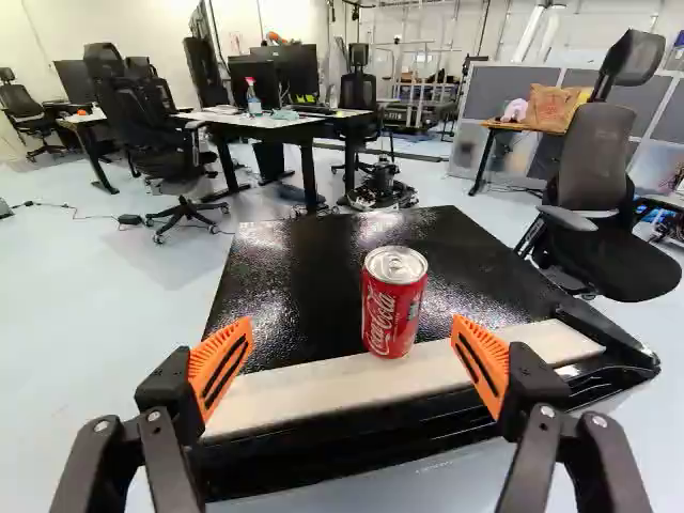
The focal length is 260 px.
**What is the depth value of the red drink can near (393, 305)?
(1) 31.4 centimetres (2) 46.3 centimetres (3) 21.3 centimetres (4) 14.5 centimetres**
(3) 21.3 centimetres

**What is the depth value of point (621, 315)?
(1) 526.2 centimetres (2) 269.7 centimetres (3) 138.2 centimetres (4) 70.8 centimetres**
(3) 138.2 centimetres

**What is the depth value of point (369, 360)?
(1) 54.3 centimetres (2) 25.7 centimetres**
(2) 25.7 centimetres

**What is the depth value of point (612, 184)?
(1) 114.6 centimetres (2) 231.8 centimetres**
(1) 114.6 centimetres

